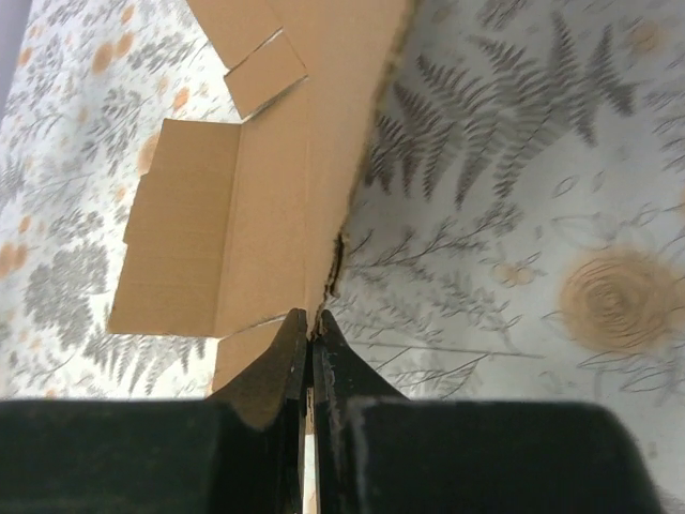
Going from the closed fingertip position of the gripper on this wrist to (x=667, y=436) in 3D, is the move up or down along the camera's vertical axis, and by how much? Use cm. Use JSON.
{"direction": "down", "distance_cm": 5.0}

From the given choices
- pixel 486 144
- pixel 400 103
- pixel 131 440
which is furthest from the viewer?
pixel 400 103

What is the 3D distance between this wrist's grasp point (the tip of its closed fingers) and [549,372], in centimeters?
12.3

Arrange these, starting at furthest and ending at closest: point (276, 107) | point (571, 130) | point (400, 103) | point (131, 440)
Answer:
point (276, 107) → point (400, 103) → point (571, 130) → point (131, 440)

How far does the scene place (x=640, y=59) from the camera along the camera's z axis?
0.716ft

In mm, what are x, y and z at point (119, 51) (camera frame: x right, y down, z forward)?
(-237, -218, 476)

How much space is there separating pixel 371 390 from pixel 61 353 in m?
0.436

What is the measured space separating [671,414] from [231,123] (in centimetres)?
30.1

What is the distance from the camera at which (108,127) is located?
0.454 m

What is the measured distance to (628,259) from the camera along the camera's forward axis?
0.670 ft

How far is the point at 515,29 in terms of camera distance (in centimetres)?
25.2

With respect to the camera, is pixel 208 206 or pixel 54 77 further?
pixel 54 77

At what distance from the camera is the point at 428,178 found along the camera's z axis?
0.261 m

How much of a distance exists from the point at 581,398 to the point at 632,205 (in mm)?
87

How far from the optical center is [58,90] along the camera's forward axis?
0.538 m

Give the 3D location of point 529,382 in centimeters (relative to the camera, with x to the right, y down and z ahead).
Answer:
(8.4, 5.7, 21.4)

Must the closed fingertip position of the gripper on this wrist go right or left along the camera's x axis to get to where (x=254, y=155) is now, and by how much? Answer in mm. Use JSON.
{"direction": "left", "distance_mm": 49}

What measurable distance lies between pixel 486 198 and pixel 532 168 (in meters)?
0.025

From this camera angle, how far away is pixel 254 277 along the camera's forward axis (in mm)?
250

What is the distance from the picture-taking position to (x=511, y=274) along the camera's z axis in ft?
0.747

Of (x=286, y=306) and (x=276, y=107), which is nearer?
(x=286, y=306)

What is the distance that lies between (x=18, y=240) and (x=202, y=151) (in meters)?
0.348

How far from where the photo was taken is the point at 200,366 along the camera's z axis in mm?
320

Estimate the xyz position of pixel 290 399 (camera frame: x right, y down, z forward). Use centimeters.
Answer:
(-0.9, 2.4, 7.7)

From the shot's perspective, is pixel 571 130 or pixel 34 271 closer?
pixel 571 130

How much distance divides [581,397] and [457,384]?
0.053m

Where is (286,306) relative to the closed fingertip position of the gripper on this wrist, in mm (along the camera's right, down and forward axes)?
(-18, 5, 81)
